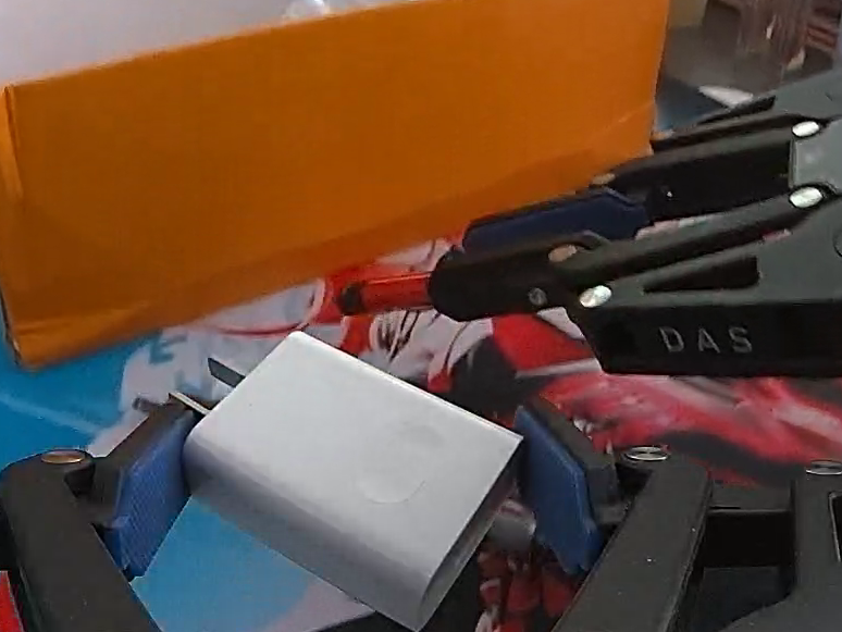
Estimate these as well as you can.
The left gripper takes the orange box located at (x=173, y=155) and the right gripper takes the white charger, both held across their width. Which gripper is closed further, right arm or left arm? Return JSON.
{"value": "right arm"}
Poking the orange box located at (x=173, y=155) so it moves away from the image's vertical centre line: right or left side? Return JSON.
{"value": "right"}
